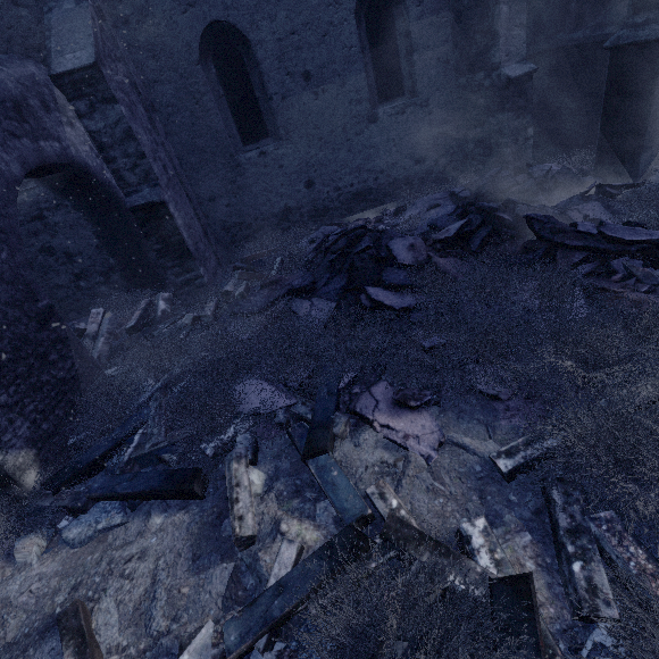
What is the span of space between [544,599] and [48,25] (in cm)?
864

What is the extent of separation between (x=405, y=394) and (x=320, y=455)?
3.34ft

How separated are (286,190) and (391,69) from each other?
3127 mm

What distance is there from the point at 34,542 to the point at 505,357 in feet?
16.2

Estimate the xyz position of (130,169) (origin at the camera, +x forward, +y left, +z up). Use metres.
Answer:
(5.76, 3.19, 2.57)

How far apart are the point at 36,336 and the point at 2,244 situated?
3.69 ft

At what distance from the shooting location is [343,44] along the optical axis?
6508mm

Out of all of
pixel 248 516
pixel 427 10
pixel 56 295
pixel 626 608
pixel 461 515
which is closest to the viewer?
pixel 626 608

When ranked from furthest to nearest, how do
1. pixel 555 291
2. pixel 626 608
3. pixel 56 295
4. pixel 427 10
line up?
pixel 56 295, pixel 427 10, pixel 555 291, pixel 626 608

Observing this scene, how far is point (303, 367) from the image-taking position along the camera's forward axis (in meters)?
4.42

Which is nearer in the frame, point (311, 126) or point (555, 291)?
point (555, 291)

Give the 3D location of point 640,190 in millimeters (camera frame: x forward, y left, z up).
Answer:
(5300, -4635, 2082)

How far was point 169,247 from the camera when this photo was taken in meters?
6.30

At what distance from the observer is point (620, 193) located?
5.50m

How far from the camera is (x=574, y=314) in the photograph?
3744 millimetres

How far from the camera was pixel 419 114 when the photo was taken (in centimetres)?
734

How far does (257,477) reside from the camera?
11.4ft

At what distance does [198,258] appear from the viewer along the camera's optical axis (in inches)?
264

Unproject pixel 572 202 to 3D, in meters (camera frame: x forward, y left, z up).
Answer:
(5.53, -3.76, 1.97)

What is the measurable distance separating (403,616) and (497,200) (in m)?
5.69

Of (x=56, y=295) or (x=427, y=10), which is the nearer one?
(x=427, y=10)

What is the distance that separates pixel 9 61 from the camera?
5147 mm

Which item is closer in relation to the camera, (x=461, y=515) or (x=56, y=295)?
(x=461, y=515)
